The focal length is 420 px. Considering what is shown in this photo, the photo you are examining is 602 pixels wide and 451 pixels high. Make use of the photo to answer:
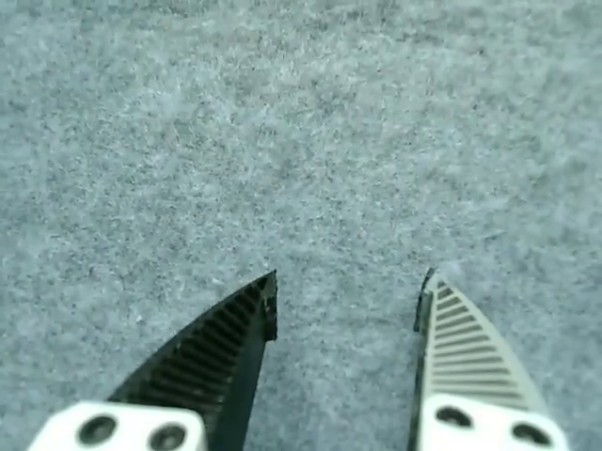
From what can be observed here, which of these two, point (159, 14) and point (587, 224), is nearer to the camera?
point (587, 224)

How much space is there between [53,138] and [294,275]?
0.321ft

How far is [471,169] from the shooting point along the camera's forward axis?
0.425 ft

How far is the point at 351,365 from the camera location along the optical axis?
0.132m

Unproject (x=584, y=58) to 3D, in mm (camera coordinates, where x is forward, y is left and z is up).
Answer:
(127, -85, 50)

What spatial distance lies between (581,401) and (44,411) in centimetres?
17.1

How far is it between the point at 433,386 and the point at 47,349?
0.426ft

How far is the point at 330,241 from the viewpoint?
134 mm

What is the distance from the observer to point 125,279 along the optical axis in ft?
0.471

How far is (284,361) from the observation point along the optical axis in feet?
0.442

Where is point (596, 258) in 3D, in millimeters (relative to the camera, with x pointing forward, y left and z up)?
(124, -86, -10)

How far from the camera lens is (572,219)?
0.125 metres

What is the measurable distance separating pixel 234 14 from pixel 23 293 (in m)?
0.120

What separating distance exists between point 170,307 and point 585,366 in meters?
0.127

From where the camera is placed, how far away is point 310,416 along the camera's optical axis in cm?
13.3

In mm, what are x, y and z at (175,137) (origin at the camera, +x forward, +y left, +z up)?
(143, 42, 30)

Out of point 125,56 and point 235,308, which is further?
point 125,56

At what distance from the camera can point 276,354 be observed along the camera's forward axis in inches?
5.32

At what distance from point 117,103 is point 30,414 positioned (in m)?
0.112

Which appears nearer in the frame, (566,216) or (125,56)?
(566,216)

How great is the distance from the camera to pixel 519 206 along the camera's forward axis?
0.127m
